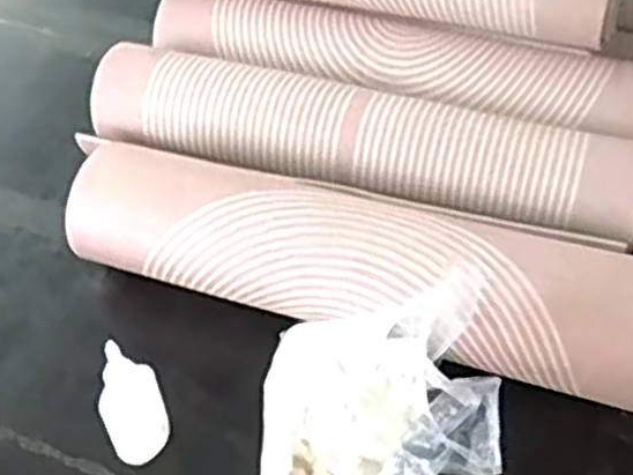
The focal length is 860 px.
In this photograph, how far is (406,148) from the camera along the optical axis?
72.5cm

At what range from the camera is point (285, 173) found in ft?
2.495

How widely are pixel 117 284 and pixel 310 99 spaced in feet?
0.751

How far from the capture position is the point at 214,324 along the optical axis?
712 mm

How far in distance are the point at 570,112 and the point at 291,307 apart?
1.007ft

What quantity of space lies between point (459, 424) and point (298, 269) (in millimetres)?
180

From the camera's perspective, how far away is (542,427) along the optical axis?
1.995ft

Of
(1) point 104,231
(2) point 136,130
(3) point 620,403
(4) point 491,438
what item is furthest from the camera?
(2) point 136,130

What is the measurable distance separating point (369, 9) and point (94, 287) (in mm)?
362

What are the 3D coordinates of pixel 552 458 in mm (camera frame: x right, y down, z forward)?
(165, 154, 595)

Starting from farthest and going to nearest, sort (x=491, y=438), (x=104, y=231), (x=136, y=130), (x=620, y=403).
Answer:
(x=136, y=130)
(x=104, y=231)
(x=620, y=403)
(x=491, y=438)

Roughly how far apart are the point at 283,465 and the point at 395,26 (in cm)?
43.9

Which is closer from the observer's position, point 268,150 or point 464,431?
point 464,431

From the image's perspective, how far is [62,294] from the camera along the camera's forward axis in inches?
28.87

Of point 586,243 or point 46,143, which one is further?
point 46,143

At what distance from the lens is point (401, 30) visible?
822 mm

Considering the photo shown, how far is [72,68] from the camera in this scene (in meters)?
0.985

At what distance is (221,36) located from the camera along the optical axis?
0.847 meters

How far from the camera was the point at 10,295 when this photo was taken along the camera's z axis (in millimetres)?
743

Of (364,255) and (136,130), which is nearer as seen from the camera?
(364,255)

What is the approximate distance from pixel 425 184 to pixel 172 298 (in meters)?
0.231

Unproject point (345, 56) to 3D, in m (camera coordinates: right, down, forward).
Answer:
(0.027, -0.168, 0.828)

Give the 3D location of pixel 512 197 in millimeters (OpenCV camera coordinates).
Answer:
(157, -32, 701)
